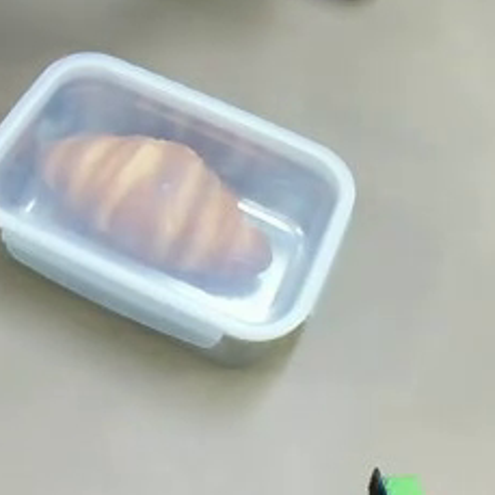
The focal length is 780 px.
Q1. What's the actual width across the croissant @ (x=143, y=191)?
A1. 6.9 cm

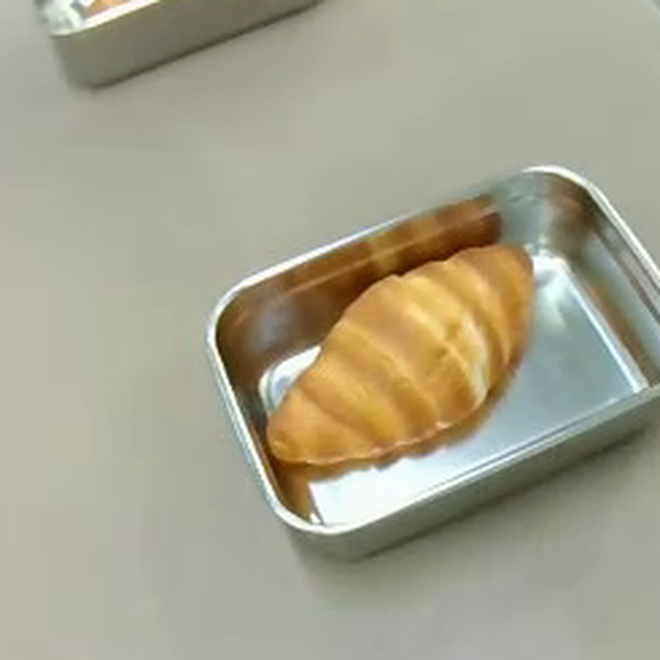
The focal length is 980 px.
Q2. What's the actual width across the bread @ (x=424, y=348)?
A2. 7.1 cm

